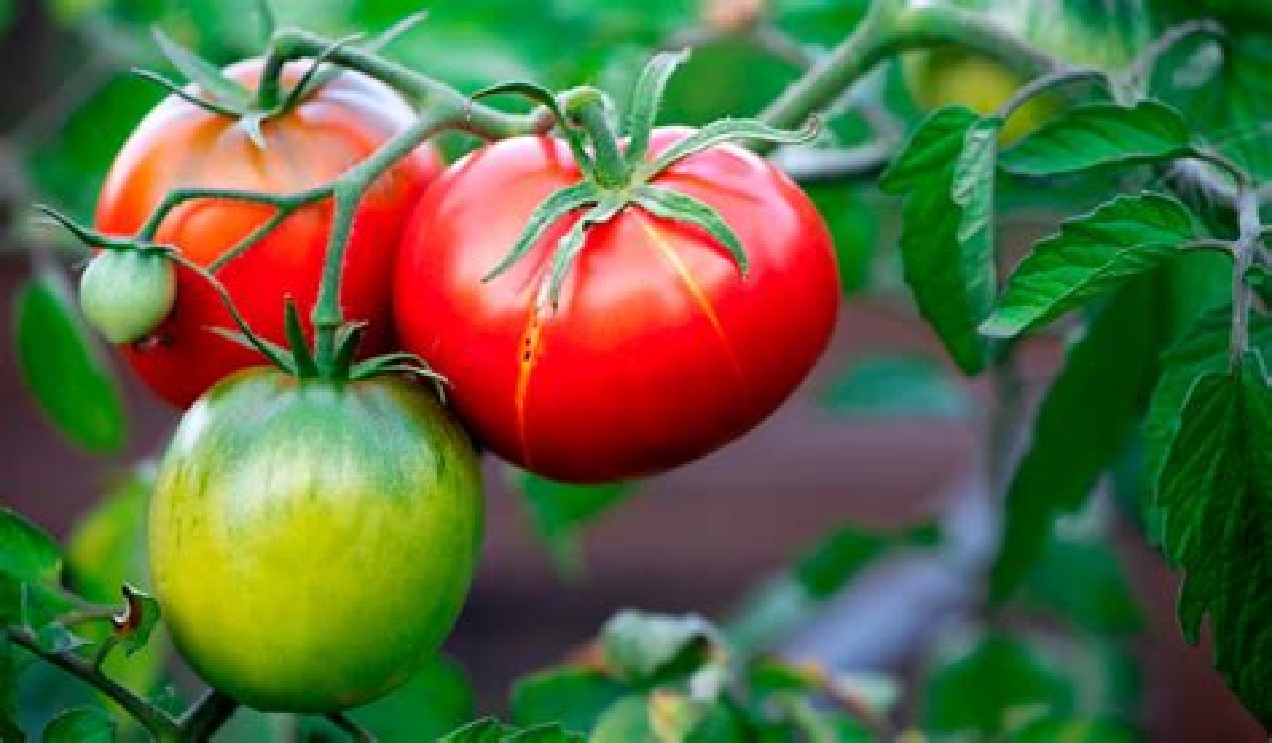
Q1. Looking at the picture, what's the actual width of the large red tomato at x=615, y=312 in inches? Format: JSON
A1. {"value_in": 3.1}

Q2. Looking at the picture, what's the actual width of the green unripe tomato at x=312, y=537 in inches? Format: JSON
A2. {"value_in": 2.5}

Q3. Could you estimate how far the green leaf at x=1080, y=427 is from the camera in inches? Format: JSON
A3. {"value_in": 27.7}

